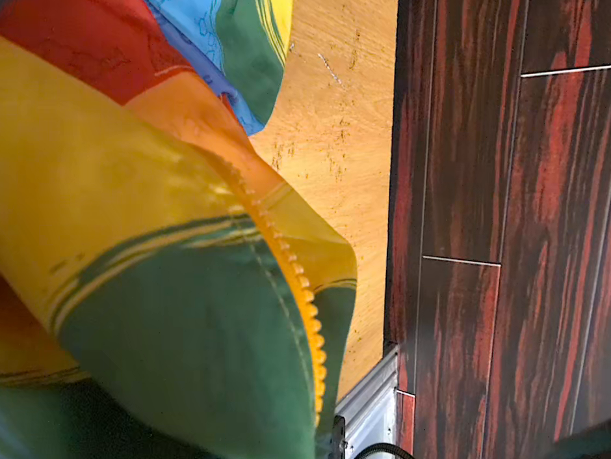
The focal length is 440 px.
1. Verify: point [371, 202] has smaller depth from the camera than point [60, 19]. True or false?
False
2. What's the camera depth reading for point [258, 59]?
30.9 cm
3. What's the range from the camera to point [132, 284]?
8.4 cm
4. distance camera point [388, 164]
61.8 cm
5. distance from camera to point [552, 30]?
56.2 cm
